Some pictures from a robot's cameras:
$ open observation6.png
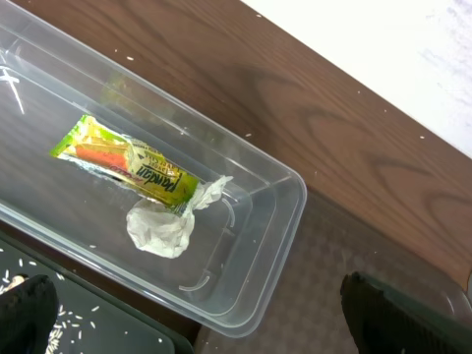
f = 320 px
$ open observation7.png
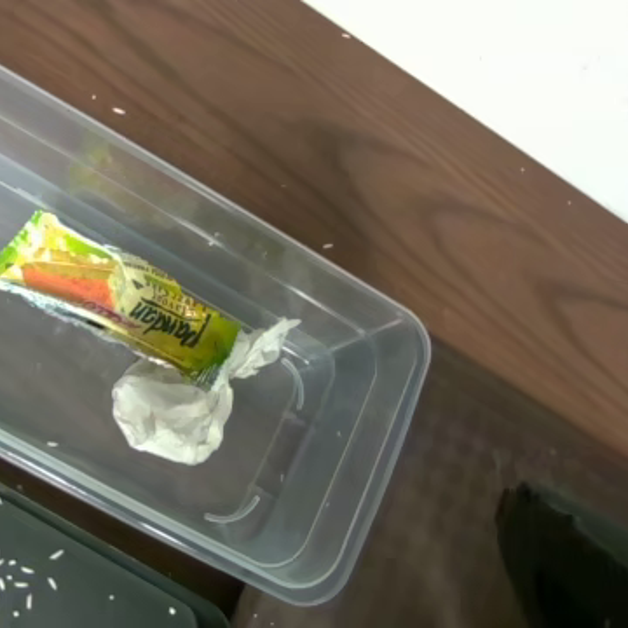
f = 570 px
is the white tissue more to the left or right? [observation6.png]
left
